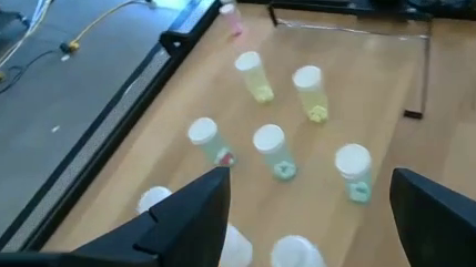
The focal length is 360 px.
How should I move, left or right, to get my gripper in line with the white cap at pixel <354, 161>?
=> Right
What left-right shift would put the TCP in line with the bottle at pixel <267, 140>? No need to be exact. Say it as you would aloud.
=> Left: two centimetres
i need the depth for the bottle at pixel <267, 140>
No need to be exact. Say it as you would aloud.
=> Thirty centimetres
